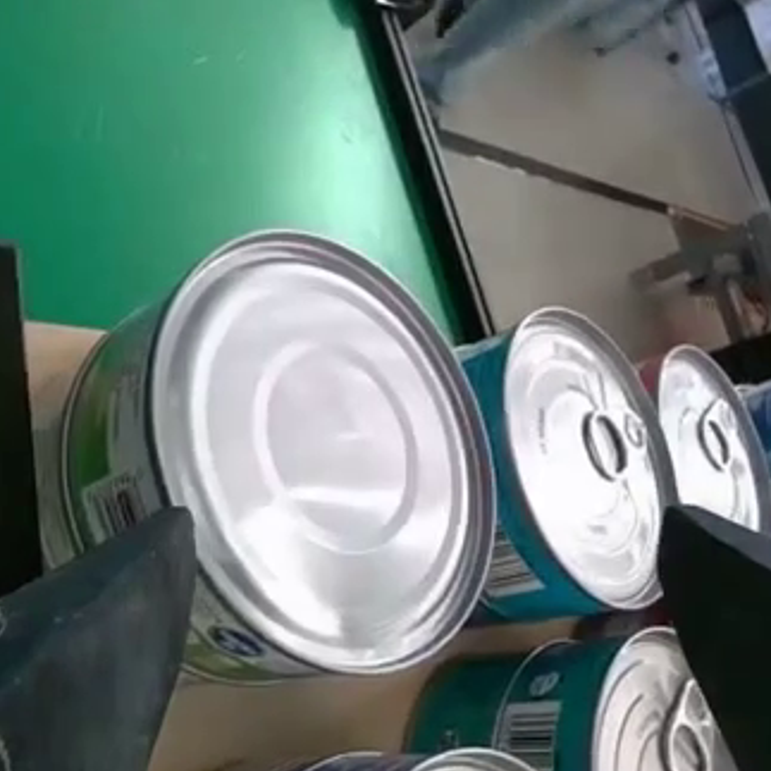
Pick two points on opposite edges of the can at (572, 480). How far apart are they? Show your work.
Real size ≈ 8.8 cm
Opposite edges: (554, 308), (586, 611)
Apparent size = √((586 − 554)² + (611 − 308)²) = 305 px
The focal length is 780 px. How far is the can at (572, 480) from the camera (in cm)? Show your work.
Depth = focal length × real size ÷ apparent size = 780 × 8.8 ÷ 305 = 22.5 cm
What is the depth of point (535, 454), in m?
0.20
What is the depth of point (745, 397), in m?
0.36
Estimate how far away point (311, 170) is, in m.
0.50
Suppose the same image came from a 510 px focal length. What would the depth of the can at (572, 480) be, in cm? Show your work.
Depth = focal length × real size ÷ apparent size = 510 × 8.8 ÷ 305 = 14.7 cm
